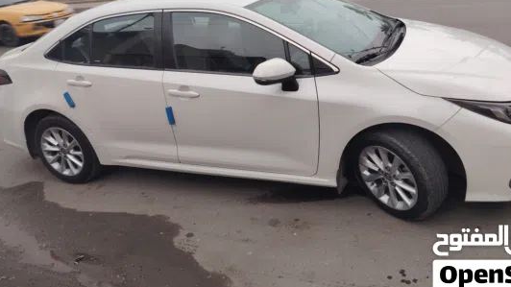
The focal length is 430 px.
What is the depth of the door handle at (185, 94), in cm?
287.9
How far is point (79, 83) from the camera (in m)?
3.175
